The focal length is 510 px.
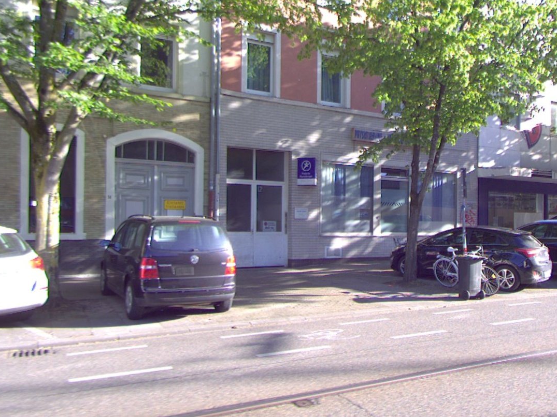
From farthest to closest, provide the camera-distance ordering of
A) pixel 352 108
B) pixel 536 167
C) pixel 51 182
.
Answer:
pixel 536 167
pixel 352 108
pixel 51 182

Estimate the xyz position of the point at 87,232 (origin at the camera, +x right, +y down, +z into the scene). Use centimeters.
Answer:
(-487, 60, 1372)

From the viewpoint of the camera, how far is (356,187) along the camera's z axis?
17.4 meters

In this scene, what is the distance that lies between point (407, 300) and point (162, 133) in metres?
8.15

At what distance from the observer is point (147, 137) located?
14.6 metres

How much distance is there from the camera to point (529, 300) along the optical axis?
9.95 meters

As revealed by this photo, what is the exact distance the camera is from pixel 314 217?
1650 centimetres

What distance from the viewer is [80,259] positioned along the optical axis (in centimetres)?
1361

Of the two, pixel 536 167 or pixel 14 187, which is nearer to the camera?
pixel 14 187

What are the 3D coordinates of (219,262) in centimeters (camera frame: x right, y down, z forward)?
(-94, 85, 851)

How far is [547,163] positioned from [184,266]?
18.9 metres

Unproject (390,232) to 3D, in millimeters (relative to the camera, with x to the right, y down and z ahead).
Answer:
(4020, 800, 17866)

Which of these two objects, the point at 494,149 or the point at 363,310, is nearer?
the point at 363,310

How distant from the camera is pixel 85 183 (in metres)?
13.7

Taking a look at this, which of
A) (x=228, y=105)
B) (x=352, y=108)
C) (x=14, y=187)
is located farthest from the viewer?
(x=352, y=108)

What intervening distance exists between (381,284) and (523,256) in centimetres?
339

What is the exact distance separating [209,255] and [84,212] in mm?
6498

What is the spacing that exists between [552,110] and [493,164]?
6.43 metres

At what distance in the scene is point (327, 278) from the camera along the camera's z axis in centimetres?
1308

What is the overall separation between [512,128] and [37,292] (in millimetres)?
18893

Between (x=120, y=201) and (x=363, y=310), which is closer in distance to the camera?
(x=363, y=310)

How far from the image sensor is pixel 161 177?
1469cm

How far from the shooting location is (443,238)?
1319 cm
